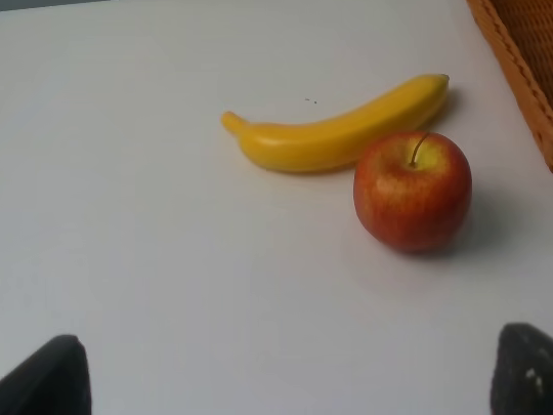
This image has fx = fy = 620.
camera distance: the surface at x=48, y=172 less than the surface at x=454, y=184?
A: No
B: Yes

A: No

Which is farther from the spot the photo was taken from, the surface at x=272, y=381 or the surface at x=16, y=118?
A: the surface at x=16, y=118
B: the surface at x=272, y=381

A: the surface at x=16, y=118

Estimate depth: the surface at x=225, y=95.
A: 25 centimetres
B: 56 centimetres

B: 56 centimetres

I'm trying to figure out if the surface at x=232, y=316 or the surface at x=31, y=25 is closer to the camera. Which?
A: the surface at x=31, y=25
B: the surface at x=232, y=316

B: the surface at x=232, y=316

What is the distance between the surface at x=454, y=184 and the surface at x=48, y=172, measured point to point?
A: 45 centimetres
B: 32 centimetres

B: 32 centimetres

